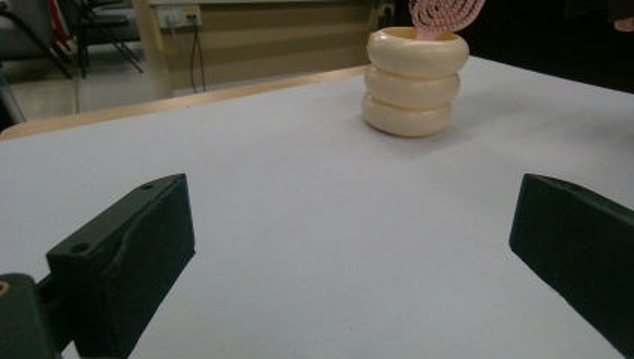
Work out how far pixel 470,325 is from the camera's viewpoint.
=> About 17.6 centimeters
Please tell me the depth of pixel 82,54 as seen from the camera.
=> About 296.3 centimeters
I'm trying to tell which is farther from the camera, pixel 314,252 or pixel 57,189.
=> Pixel 57,189
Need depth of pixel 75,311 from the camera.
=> About 5.7 centimeters
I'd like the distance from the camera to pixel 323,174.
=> About 29.6 centimeters
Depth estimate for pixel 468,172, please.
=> About 30.7 centimeters
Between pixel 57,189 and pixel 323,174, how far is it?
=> About 22.2 centimeters
